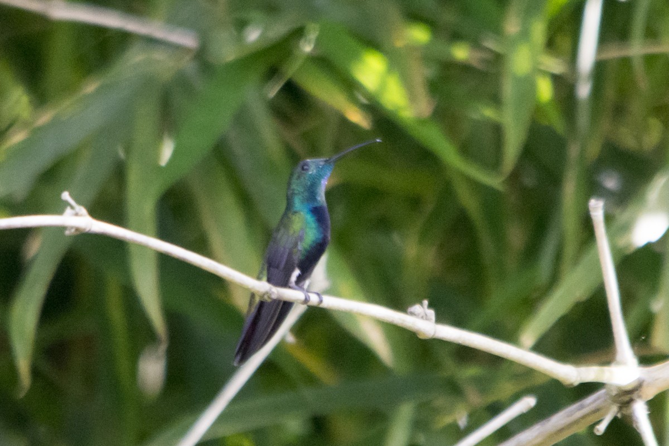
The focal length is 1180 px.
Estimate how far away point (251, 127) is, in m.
0.606
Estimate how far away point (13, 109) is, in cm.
69.9
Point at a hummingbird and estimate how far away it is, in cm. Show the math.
Position in the image: (291, 251)
Endpoints: (241, 364), (352, 147)
Span in pixels = √((352 − 241)² + (364 − 147)²) = 244 px
True span ≈ 10.2 cm
Depth = focal length × true span ÷ span in pixels = 1180 × 10.2 ÷ 244 = 49.3 cm
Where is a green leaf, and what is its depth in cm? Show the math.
Position in the image: (314, 404)
Endpoints: (145, 445), (445, 380)
Span in pixels = √((445 − 145)² + (445 − 380)²) = 307 px
True span ≈ 15.7 cm
Depth = focal length × true span ÷ span in pixels = 1180 × 15.7 ÷ 307 = 60.3 cm
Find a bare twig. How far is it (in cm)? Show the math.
Position in the image: (611, 288)
Endpoints: (593, 198), (628, 365)
Span in pixels = √((628 − 593)² + (365 − 198)²) = 171 px
True span ≈ 6.1 cm
Depth = focal length × true span ÷ span in pixels = 1180 × 6.1 ÷ 171 = 42.1 cm
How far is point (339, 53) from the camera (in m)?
0.565
